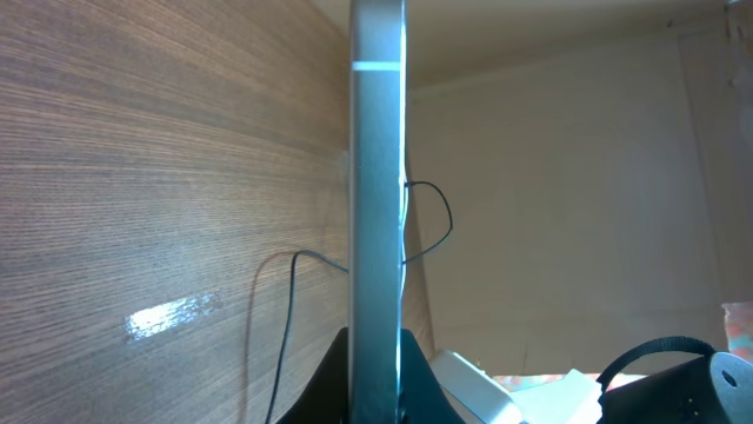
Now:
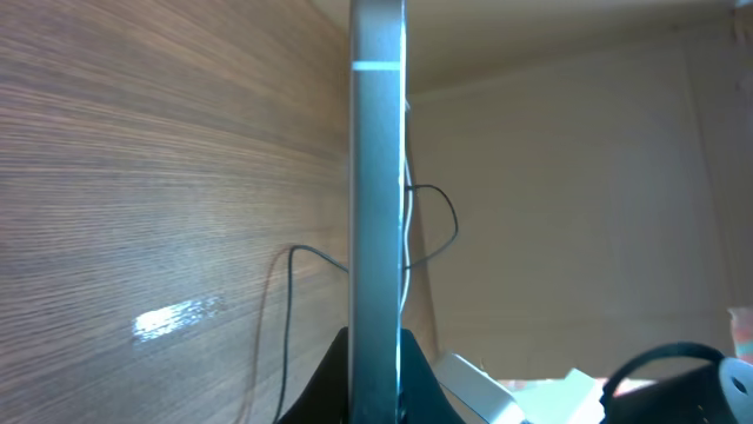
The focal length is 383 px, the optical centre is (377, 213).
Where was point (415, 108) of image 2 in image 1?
[412, 104]
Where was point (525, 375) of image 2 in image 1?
[521, 371]
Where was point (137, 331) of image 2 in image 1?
[131, 329]
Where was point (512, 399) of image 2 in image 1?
moved
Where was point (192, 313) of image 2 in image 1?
[187, 311]
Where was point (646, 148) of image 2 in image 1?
[641, 144]
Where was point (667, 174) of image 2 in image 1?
[661, 170]
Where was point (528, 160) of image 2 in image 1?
[524, 156]
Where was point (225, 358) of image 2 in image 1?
[220, 356]
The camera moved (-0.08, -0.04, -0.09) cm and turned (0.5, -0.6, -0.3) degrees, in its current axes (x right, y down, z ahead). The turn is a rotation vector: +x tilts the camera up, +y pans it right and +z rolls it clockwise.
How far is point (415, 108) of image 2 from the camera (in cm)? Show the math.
Same point in image 1: (412, 104)
Lens distortion: small
With the camera's turn undone = (412, 104) rotated by (-0.5, 0.6, 0.3) degrees = (417, 108)
Disparity in x = 417 - 415 = 2 px, too small to triangulate
Depth by eye ~ 104.6 cm
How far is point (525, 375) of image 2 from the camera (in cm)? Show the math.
Same point in image 1: (521, 371)
Lens distortion: small
With the camera's turn undone = (521, 371) rotated by (-0.5, 0.6, 0.3) degrees = (525, 376)
Disparity in y = 376 - 375 = 1 px, too small to triangulate
Depth by eye ~ 96.2 cm
